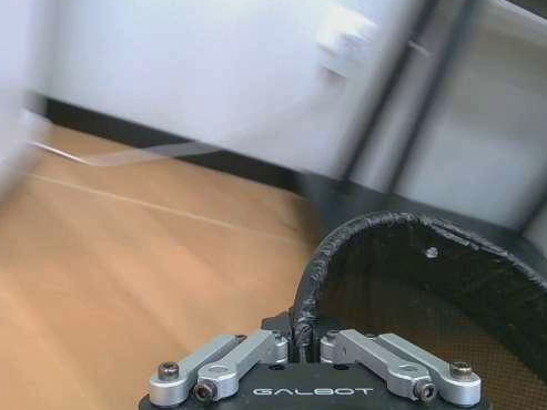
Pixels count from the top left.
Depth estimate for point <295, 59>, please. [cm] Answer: 71.6
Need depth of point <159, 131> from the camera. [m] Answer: 0.752
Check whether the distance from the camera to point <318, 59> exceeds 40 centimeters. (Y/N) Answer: Y
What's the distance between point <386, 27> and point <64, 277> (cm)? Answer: 65.1
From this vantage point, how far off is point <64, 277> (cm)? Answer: 46.5
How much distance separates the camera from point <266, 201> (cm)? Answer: 72.9
